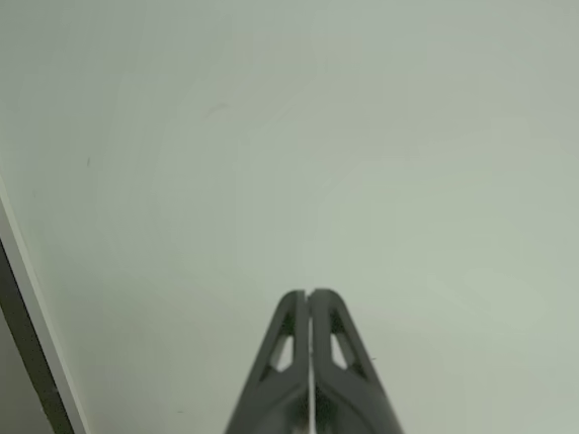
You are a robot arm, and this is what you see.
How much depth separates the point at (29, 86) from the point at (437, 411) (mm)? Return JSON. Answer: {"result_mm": 219}
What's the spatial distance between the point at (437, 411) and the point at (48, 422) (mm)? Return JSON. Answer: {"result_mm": 737}
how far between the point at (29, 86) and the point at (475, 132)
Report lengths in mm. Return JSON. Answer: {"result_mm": 555}
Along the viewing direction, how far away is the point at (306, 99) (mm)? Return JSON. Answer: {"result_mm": 618}
